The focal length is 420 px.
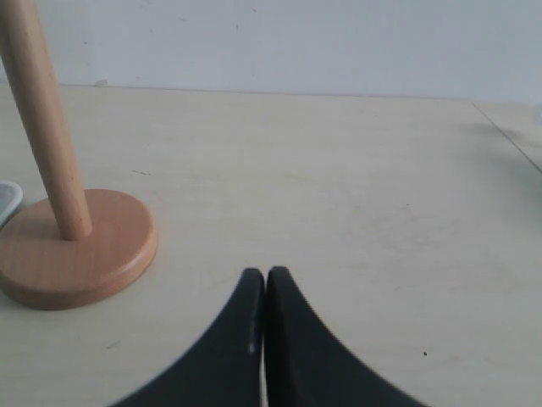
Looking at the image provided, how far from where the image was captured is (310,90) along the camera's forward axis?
666 mm

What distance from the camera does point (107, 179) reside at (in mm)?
453

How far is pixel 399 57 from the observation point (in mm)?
636

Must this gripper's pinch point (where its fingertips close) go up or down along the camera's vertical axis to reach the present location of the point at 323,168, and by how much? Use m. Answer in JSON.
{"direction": "up", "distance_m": 0.053}

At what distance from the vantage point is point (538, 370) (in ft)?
0.944

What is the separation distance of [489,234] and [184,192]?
1.005ft

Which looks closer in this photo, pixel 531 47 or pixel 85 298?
pixel 85 298

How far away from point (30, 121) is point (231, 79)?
0.409 metres

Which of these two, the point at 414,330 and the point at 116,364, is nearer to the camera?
the point at 116,364

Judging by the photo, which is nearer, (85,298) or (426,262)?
(85,298)

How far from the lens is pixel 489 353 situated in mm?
297

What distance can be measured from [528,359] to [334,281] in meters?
0.144

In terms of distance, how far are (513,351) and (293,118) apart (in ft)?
1.292

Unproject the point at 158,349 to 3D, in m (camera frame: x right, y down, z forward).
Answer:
(-0.076, 0.112, 0.288)

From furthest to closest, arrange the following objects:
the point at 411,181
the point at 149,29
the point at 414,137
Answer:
1. the point at 149,29
2. the point at 414,137
3. the point at 411,181

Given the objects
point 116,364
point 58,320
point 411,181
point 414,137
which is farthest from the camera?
point 414,137

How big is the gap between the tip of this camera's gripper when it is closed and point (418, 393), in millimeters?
205

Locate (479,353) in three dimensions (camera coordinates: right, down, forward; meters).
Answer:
(0.148, 0.118, 0.297)

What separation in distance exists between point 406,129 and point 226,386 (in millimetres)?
569

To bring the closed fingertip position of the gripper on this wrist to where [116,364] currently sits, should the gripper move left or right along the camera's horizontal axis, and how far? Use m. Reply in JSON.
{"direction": "left", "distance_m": 0.100}

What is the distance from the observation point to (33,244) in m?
0.341

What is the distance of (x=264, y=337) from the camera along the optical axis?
0.101 m

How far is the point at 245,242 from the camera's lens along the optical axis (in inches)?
14.91

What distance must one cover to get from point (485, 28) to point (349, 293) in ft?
1.597

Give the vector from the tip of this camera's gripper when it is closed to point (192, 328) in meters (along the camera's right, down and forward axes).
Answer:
(-0.055, 0.071, 0.183)

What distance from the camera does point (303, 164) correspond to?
1.622 feet

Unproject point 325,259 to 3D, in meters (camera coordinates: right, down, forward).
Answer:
(0.049, 0.065, 0.365)
